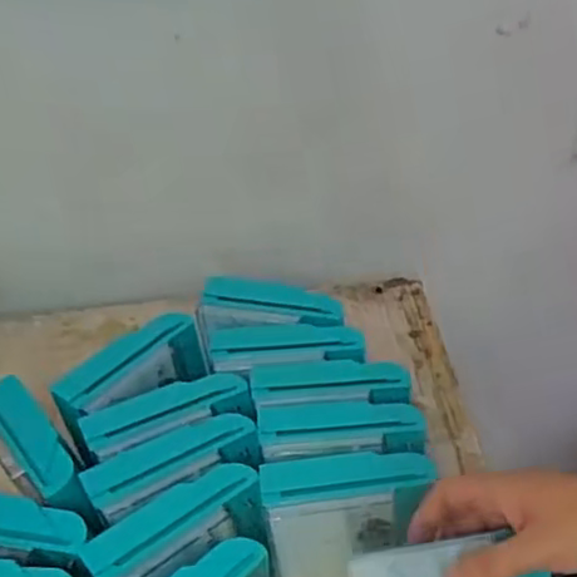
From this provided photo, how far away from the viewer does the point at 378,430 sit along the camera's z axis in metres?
0.52

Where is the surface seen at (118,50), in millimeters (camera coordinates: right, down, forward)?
(-125, -175, 654)

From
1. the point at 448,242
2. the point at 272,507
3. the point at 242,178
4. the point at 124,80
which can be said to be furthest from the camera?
the point at 448,242

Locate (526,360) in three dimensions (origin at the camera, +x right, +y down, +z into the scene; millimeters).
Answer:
(311, 94, 997)

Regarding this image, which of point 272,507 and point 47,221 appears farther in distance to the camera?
point 47,221

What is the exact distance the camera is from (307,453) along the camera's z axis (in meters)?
0.51

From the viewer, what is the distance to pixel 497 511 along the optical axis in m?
0.42

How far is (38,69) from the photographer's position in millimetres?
646

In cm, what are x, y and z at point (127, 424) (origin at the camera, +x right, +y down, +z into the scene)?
(-10.7, 9.3, 53.8)

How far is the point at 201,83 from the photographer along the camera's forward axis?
672 millimetres

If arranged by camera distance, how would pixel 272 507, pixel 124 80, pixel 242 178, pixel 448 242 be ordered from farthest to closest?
pixel 448 242, pixel 242 178, pixel 124 80, pixel 272 507

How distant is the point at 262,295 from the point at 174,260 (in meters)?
0.19

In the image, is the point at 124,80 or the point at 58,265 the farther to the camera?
the point at 58,265

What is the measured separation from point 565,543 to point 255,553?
0.591ft

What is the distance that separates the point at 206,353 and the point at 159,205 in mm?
197

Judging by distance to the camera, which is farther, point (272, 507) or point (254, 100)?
point (254, 100)

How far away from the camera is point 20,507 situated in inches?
19.32

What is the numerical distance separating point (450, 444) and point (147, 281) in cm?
36.3

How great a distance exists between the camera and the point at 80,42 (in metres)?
0.64

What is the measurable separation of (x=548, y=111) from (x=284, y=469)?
0.47m

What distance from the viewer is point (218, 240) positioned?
2.571ft

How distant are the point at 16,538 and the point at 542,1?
1.937 feet

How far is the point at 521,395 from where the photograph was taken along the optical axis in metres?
1.02
